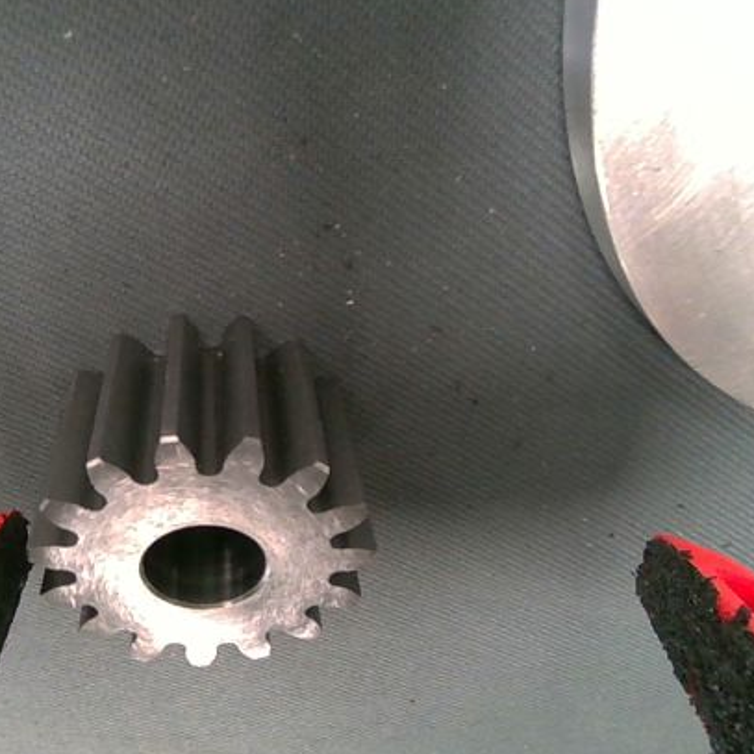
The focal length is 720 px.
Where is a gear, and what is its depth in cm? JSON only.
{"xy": [193, 560], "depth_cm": 8.9}
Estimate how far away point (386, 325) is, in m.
0.096
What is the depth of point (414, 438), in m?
0.108
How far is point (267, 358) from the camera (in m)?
0.097
